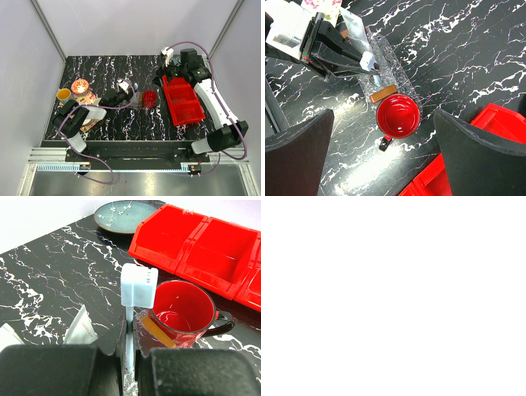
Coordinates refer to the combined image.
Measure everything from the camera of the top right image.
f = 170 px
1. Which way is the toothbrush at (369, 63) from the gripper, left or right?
left
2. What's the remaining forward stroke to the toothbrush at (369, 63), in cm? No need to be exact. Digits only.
12
